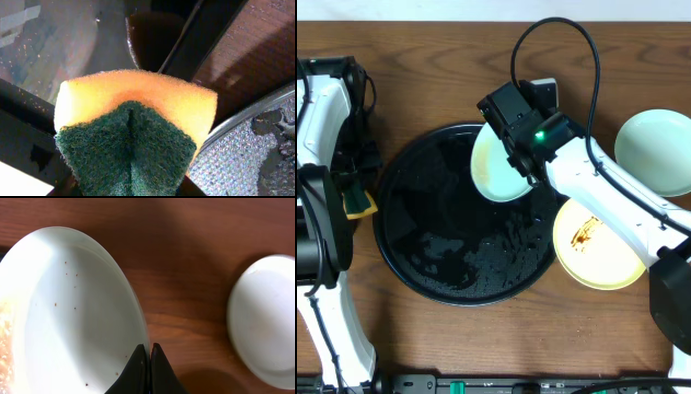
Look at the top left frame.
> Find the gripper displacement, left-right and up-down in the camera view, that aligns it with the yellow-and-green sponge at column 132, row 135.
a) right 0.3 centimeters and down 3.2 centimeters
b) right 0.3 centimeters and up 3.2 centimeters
b
